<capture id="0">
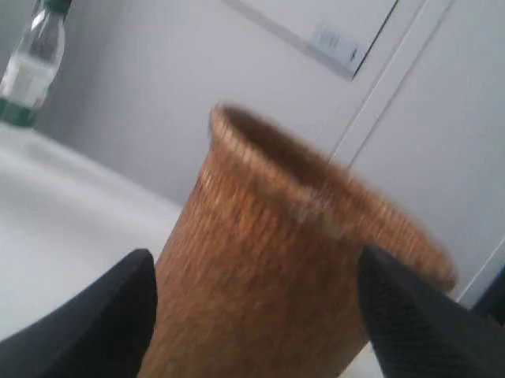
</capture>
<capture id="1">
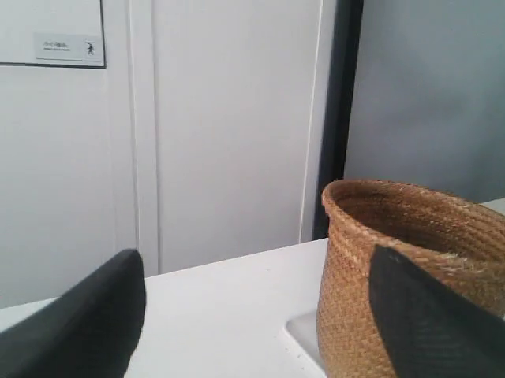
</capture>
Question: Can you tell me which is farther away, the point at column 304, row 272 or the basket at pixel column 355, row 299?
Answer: The more distant is the point at column 304, row 272.

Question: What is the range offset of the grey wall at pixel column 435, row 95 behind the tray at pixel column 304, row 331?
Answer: Approximately 83.0 centimetres.

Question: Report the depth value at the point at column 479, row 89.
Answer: Its depth is about 154.2 centimetres.

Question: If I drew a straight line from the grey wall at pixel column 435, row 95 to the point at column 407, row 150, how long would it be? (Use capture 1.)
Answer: Best guess: 22.3 centimetres.

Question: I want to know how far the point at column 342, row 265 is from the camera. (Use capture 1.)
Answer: I'd estimate 45.3 centimetres.

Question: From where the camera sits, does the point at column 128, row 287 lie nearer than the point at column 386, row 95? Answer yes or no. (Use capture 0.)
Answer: yes

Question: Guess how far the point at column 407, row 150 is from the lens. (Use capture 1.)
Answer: It's about 146.9 centimetres away.

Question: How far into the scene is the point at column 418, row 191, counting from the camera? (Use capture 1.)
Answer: 60.9 centimetres from the camera.

